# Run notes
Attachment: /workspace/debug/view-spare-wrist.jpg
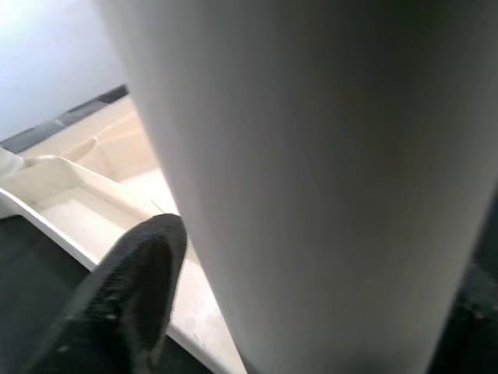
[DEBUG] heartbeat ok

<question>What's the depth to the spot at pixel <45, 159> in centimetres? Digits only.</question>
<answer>28.5</answer>
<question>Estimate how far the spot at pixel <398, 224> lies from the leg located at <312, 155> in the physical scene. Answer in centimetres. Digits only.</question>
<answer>1.9</answer>
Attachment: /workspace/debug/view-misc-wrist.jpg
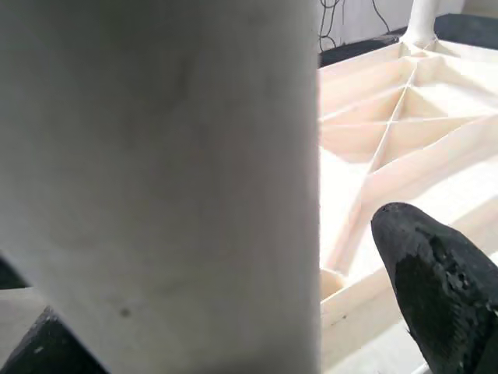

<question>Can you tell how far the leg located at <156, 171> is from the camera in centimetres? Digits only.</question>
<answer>4.9</answer>
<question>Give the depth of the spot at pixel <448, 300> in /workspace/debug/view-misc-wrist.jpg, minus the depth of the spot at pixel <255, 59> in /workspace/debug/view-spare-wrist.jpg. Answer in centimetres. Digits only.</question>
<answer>2.2</answer>
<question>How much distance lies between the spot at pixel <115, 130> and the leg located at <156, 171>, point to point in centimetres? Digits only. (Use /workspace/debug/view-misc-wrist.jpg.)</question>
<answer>0.8</answer>
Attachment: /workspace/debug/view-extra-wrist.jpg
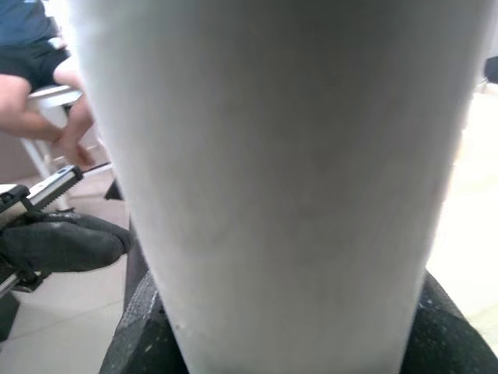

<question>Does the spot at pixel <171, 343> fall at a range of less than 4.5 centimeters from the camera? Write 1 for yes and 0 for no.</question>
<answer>0</answer>
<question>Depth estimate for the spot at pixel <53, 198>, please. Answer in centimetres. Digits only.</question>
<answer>22.4</answer>
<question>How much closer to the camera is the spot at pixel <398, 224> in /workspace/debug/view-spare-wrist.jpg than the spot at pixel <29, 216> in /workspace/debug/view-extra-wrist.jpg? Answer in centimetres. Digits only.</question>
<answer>14.5</answer>
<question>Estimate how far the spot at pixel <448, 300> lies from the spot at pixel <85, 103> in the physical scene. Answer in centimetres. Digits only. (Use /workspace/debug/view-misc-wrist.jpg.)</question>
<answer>7.4</answer>
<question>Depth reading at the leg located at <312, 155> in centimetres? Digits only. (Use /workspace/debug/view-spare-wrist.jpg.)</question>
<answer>4.5</answer>
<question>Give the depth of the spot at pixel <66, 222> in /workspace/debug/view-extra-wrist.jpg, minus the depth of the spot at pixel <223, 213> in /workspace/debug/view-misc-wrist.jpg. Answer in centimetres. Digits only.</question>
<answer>13.5</answer>
